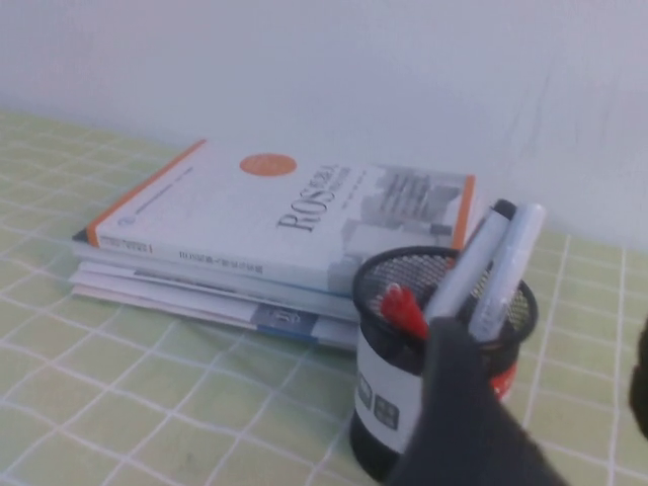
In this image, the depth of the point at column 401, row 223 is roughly 45.0cm.
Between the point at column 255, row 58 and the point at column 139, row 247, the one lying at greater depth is the point at column 255, row 58.
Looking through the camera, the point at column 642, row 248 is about 55.6cm away.
